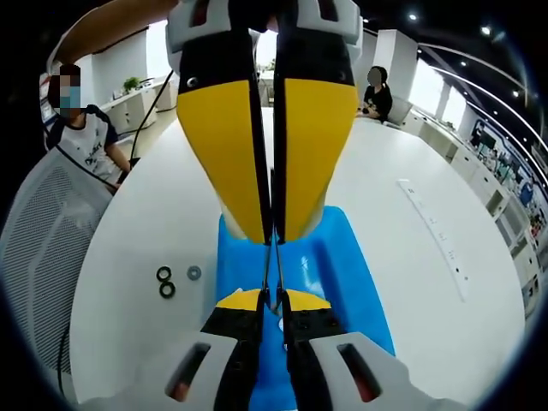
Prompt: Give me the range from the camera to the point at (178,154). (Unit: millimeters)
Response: Roughly 331 mm.

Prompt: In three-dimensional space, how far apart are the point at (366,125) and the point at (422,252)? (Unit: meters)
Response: It comes to 0.589 m.

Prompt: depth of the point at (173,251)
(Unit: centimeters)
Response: I'd estimate 18.2 cm.

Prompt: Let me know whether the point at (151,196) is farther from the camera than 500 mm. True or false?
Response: false

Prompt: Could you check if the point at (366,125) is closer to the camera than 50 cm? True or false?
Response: false

